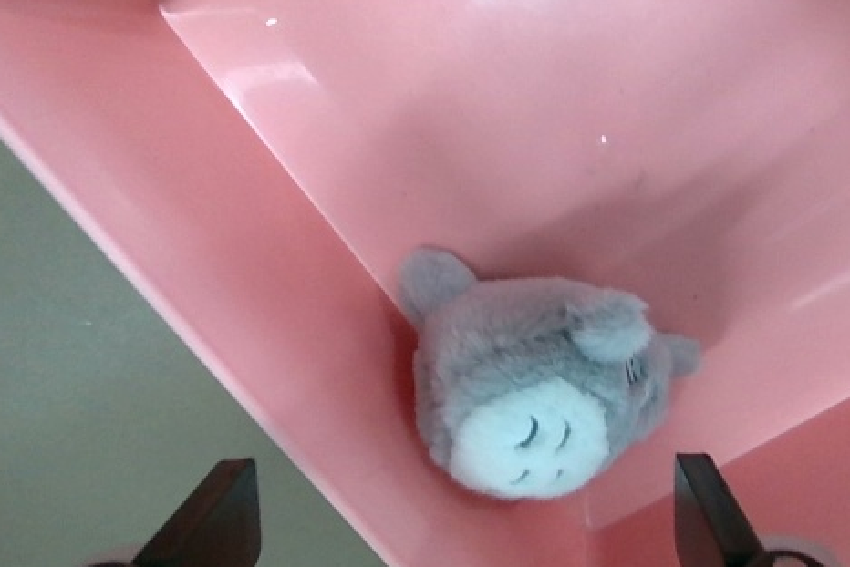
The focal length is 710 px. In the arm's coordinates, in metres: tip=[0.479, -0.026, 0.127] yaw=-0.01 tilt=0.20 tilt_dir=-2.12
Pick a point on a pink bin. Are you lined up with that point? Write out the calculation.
Pink bin: at (725, 44)
Spot straight below the gripper: (499, 337)
Gap right in the image ≈ 0.077 m
Gap up in the image ≈ 0.088 m
Image right, in the arm's axes = (cos(yaw), sin(yaw)) = (cos(-0.01), sin(-0.01)) = (1.000, -0.010)
Image up, in the arm's axes = (-sin(yaw), cos(yaw)) = (0.010, 1.000)
Move = gap right × image right + gap up × image up = 0.077 × (1.000, -0.010) + 0.088 × (0.010, 1.000) = (0.078, 0.087) m
New position = tip + move = (0.479, -0.026) + (0.078, 0.087) = (0.557, 0.061) m
Distance to move = √(0.078² + 0.087²) = 0.117 m
Lined up (within 0.02 m)? 0.117 ≥ 0.02, so no
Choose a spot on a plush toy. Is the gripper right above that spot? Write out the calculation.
Plush toy: at (542, 372)
Spot straight below the gripper: (499, 337)
Gap right in the image ≈ 0.014 m
Gap up in the image ≈ -0.010 m
Image right, in the arm's axes = (cos(yaw), sin(yaw)) = (cos(-0.01), sin(-0.01)) = (1.000, -0.010)
Image up, in the arm's axes = (-sin(yaw), cos(yaw)) = (0.010, 1.000)
Move = gap right × image right + gap up × image up = 0.014 × (1.000, -0.010) + (-0.010) × (0.010, 1.000) = (0.014, -0.010) m
New position = tip + move = (0.479, -0.026) + (0.014, -0.010) = (0.493, -0.036) m
Distance to move = √(0.014² + (-0.010)²) = 0.017 m
Lined up (within 0.02 m)? 0.017 < 0.02, so yes
